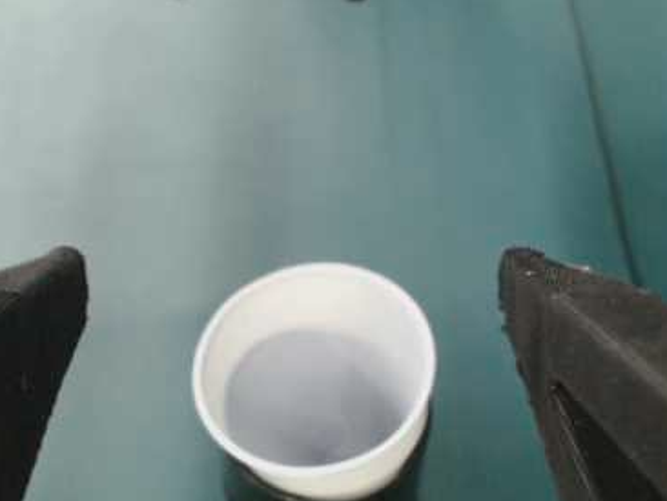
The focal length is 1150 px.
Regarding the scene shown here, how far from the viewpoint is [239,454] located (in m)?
0.342

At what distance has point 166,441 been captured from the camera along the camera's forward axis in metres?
0.442

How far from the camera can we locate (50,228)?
1.663 ft

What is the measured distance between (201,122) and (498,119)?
0.143 m

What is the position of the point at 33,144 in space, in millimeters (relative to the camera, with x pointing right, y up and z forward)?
(-141, 50, 539)

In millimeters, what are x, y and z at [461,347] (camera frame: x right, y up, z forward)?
(53, -40, 473)

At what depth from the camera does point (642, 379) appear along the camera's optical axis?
0.263ft

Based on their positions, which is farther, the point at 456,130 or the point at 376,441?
the point at 456,130

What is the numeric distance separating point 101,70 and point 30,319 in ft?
1.590

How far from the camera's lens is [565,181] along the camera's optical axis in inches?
20.98

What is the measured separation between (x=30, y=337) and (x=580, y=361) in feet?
0.163

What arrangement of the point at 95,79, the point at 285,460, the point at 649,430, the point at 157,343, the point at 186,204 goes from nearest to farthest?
the point at 649,430 < the point at 285,460 < the point at 157,343 < the point at 186,204 < the point at 95,79

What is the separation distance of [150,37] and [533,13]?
0.201m

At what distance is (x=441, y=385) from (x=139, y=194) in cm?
16.6

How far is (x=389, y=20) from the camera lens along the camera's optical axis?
0.601 metres

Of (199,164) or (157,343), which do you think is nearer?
(157,343)

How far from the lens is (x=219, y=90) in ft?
1.854

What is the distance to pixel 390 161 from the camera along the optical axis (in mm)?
537

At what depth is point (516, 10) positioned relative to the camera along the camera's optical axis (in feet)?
1.999

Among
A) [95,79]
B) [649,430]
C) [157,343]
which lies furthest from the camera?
[95,79]

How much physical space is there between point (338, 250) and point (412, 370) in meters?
0.137

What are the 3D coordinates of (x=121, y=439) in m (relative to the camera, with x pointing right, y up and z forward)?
(-0.082, -0.074, 0.442)

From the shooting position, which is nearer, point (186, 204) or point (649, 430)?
point (649, 430)
